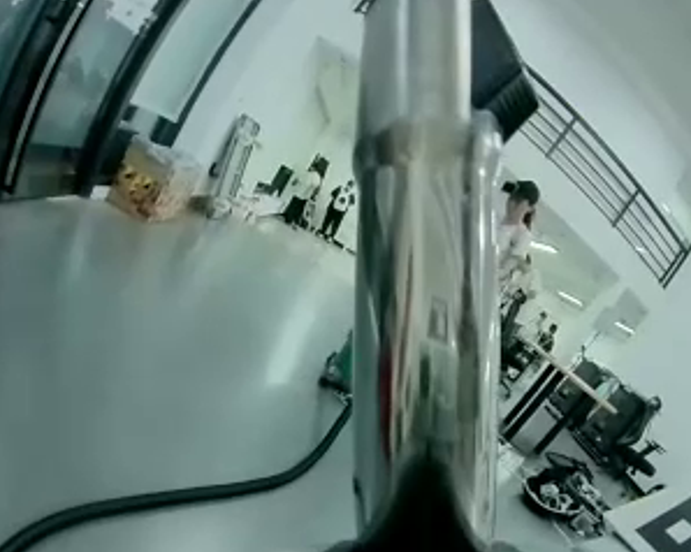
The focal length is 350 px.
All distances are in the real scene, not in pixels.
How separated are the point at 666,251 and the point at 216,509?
6846 mm

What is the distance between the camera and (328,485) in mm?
1100

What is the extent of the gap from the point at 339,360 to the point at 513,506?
129.0cm

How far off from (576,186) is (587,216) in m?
0.478

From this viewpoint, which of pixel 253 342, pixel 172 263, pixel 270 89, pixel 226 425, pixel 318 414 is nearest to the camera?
pixel 226 425

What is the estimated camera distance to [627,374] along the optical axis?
4.062 m

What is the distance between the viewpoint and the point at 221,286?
234.8 cm

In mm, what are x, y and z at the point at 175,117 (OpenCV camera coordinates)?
(-1544, -1471, 3145)

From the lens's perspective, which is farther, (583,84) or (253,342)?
(583,84)

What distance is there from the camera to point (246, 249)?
11.669ft

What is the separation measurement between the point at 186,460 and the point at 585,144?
564.0cm

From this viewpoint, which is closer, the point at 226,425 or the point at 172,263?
the point at 226,425

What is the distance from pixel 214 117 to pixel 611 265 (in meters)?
5.438

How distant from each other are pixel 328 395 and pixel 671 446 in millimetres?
4507

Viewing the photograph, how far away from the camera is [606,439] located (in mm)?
3284

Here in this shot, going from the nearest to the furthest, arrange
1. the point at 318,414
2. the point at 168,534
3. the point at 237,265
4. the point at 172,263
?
the point at 168,534 < the point at 318,414 < the point at 172,263 < the point at 237,265

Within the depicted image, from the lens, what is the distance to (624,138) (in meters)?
4.244

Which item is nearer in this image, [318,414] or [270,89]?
[318,414]

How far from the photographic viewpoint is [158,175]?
8.603ft

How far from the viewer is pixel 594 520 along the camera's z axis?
1497mm

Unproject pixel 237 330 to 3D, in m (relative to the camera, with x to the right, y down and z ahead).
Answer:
(-0.588, 0.278, 1.898)

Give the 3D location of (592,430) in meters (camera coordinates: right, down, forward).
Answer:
(3.243, 1.913, 3.546)

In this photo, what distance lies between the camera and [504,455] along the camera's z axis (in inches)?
81.01
